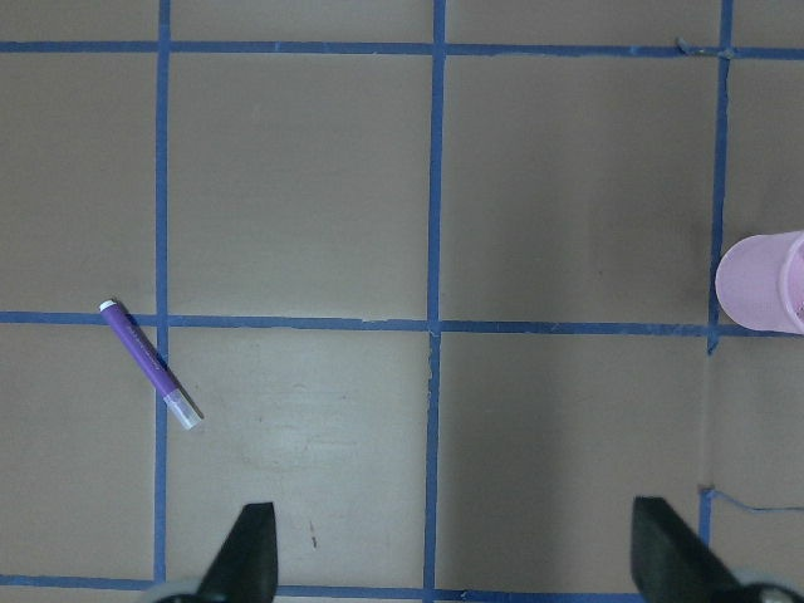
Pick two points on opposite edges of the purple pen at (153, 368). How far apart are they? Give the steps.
Actual span ≈ 13.5 cm
Edges: (106, 302), (195, 425)
Apparent span = √((195 - 106)² + (425 - 302)²) = 152 px
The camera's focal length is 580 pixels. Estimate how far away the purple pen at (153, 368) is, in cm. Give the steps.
Depth = focal length · actual span / apparent span = 580 · 13.5 / 152 = 51.5 cm
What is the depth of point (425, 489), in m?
0.52
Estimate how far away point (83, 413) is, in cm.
52.4
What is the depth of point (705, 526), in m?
0.51
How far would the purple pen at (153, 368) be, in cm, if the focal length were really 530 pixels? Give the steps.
Depth = focal length · actual span / apparent span = 530 · 13.5 / 152 = 47.1 cm
